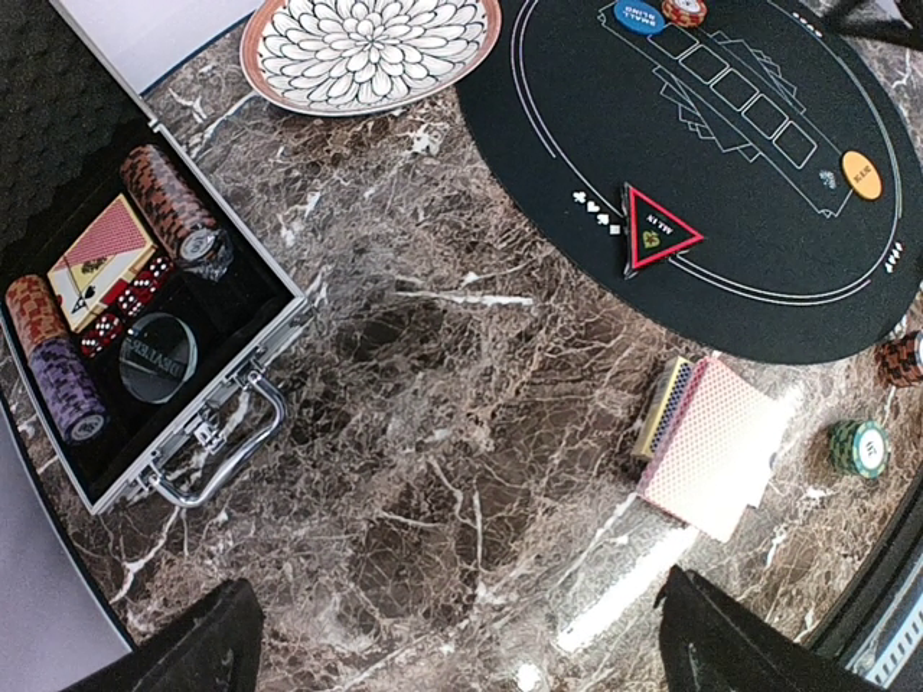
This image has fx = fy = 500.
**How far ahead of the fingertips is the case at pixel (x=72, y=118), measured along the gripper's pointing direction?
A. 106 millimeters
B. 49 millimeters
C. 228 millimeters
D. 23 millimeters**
C.

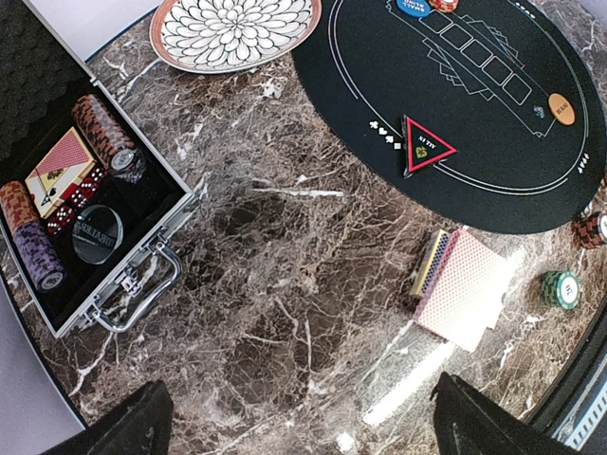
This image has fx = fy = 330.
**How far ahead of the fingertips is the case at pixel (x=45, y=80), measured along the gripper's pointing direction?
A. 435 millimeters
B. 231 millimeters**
B.

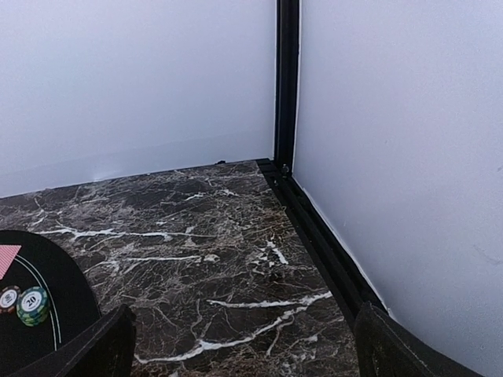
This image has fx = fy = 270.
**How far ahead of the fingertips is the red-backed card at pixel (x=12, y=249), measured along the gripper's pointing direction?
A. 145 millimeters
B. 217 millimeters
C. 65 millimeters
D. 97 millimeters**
A.

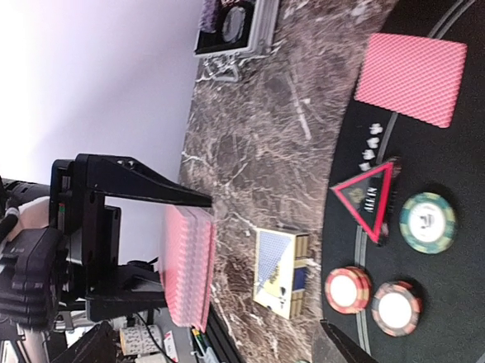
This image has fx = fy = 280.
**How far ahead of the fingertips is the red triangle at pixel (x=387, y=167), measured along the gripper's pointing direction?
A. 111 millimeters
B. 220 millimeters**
A.

